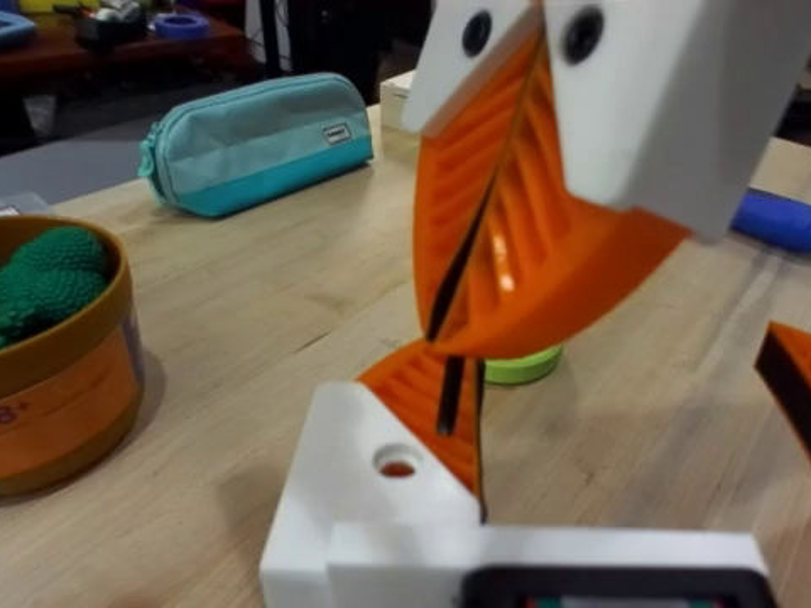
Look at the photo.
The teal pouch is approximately 0.102 metres in width.
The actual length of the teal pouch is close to 0.228 metres.
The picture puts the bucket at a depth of 0.295 metres.
